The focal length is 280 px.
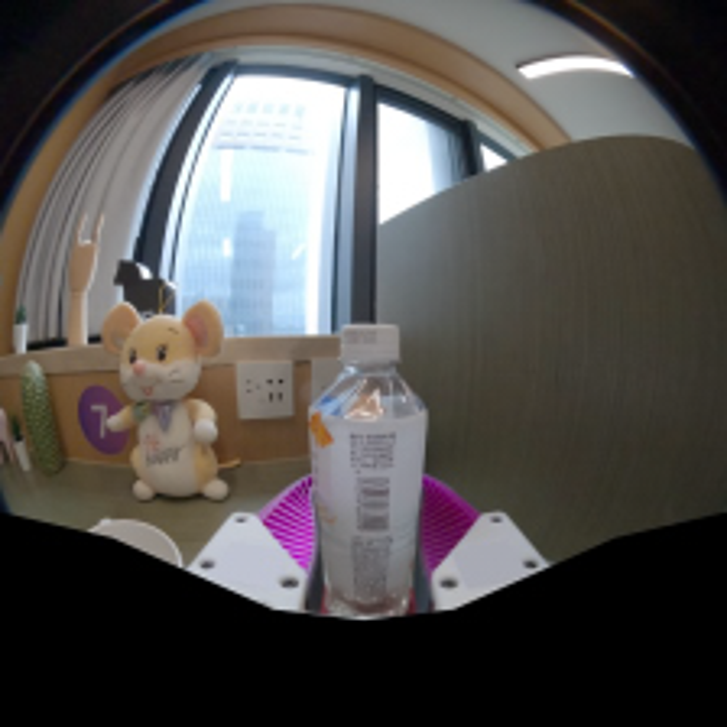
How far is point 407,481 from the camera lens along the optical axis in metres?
0.11

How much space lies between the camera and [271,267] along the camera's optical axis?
1005mm

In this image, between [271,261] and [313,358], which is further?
[271,261]

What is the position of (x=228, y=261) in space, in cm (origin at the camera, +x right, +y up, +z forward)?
(-50.1, 37.5, 91.8)

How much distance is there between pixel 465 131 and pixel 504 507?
2.01m

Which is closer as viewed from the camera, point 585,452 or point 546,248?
point 585,452

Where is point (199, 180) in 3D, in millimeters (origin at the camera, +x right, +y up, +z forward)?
(-643, 712, 785)

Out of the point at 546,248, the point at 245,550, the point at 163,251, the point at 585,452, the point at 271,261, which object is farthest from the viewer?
the point at 271,261

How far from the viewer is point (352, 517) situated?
10.5cm

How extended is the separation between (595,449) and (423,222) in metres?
0.33

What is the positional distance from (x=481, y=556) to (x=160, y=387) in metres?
0.34

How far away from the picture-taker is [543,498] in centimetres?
19.9

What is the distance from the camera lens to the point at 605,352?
0.15 metres

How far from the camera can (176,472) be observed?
0.887 feet

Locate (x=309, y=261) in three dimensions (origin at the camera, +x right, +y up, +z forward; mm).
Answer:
(-219, 407, 1079)

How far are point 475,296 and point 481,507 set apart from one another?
0.768 feet

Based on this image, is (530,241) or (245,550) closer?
(245,550)

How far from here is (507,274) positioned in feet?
0.77

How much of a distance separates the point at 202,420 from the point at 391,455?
0.945 ft

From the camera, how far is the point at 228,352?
38.4cm

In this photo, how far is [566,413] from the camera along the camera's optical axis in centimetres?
18.7

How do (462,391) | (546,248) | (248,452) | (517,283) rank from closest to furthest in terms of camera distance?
(546,248) → (517,283) → (462,391) → (248,452)

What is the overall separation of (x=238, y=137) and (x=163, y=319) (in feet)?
3.55
